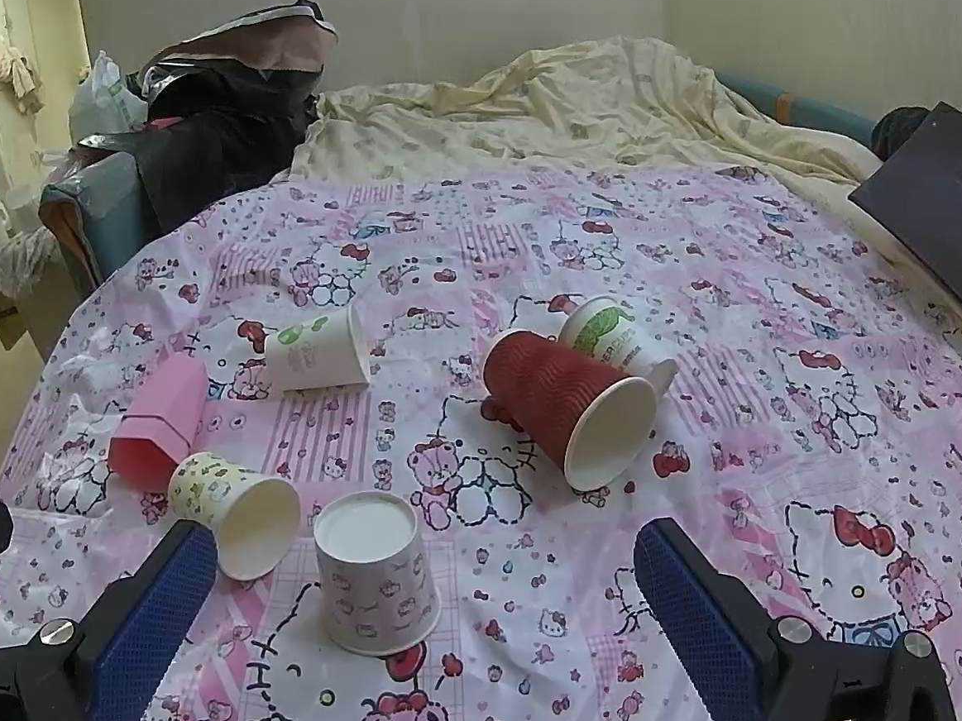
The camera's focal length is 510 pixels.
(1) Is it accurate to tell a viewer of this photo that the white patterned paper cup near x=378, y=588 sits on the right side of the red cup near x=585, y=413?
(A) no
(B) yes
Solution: A
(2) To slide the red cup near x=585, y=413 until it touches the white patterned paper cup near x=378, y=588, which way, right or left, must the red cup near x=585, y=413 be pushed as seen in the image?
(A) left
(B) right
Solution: A
